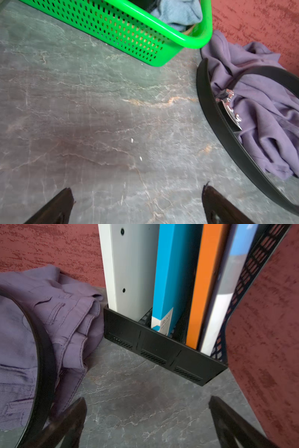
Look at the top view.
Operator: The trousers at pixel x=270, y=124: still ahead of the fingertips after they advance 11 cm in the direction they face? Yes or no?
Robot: Yes.
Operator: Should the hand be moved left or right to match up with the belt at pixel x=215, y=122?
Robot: Right.
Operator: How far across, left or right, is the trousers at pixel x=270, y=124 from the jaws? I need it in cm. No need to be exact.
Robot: Right: 26 cm.
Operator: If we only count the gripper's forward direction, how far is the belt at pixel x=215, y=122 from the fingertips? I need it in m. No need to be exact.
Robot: 0.18 m.
